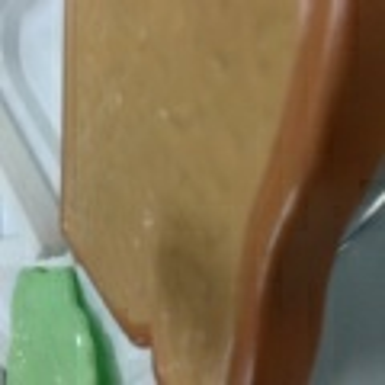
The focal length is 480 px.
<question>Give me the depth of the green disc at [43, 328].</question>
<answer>6.7 inches.</answer>
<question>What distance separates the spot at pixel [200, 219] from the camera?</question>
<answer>2.8 inches.</answer>
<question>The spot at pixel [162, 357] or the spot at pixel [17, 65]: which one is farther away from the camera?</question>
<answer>The spot at pixel [17, 65].</answer>
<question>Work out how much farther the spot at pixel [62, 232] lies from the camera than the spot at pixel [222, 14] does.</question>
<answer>2.8 inches.</answer>
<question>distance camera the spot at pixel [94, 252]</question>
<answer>4.3 inches.</answer>
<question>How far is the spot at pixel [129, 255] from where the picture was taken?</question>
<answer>3.7 inches.</answer>
